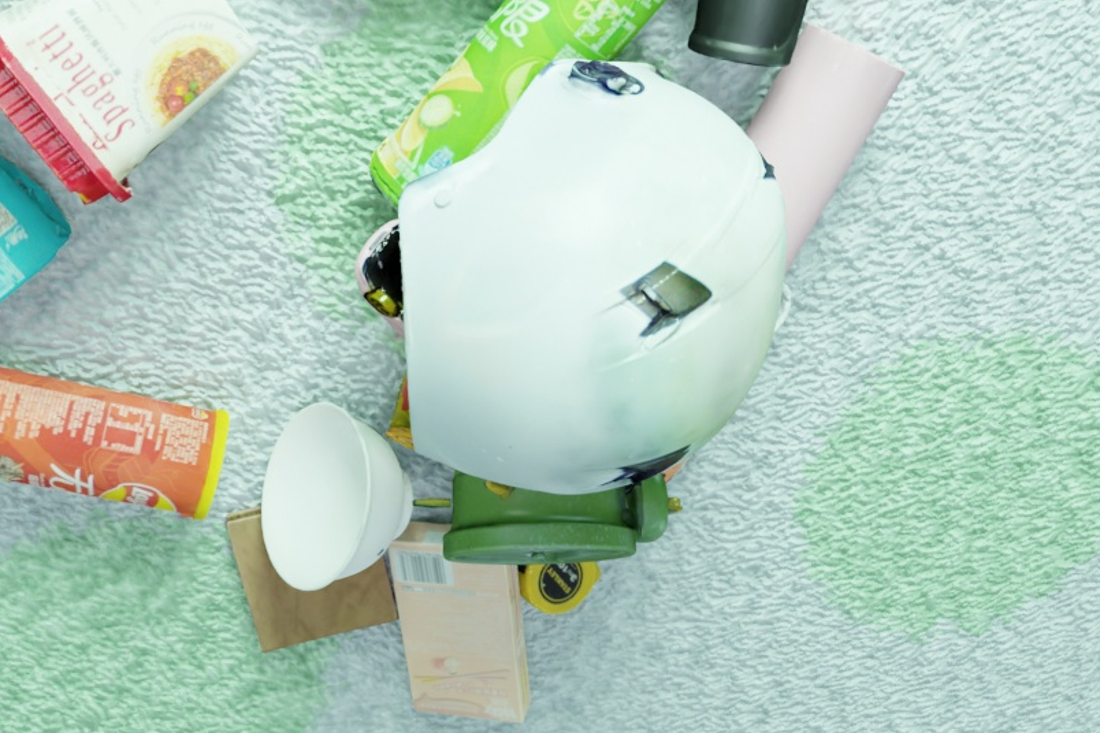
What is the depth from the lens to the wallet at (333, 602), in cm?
87.7
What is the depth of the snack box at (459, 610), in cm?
89.0
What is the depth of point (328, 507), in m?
0.781
